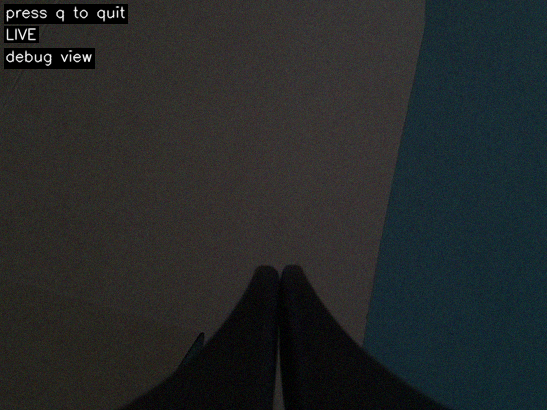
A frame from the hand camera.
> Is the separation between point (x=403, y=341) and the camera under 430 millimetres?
Yes
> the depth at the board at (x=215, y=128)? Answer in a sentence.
Seen from the camera, the board at (x=215, y=128) lies at a depth of 309 millimetres.
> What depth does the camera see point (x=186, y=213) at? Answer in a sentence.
Measured from the camera, point (x=186, y=213) is 289 millimetres away.
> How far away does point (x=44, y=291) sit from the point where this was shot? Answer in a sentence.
The depth of point (x=44, y=291) is 265 millimetres.
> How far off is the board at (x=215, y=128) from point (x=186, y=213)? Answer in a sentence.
As the crow flies, point (x=186, y=213) to the board at (x=215, y=128) is 67 millimetres.
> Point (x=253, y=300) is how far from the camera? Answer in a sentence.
From where the picture was taken, point (x=253, y=300) is about 97 millimetres away.
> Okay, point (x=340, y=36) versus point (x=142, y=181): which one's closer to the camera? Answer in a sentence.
Comparing how far point (x=340, y=36) and point (x=142, y=181) are from the camera, the nearer is point (x=142, y=181).
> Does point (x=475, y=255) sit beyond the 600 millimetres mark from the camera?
No
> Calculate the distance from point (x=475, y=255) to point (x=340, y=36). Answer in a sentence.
A straight line from point (x=475, y=255) to point (x=340, y=36) would be 197 millimetres long.
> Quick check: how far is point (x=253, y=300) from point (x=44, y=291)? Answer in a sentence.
Point (x=253, y=300) and point (x=44, y=291) sit about 221 millimetres from each other.
